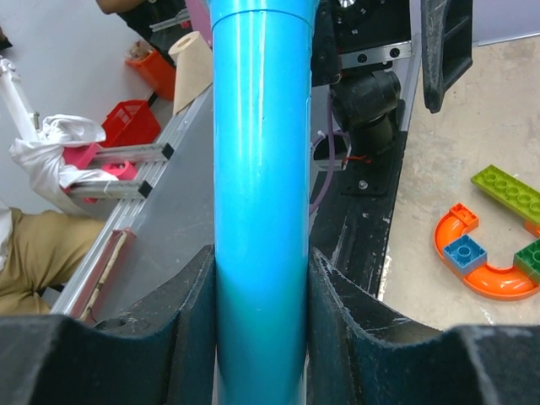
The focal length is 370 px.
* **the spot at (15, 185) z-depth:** 200cm
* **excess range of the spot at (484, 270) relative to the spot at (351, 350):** 34cm
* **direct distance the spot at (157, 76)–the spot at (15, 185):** 130cm
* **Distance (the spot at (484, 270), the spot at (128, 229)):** 59cm
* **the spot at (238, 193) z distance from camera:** 11cm
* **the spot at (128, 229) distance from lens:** 70cm
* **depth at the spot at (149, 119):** 258cm
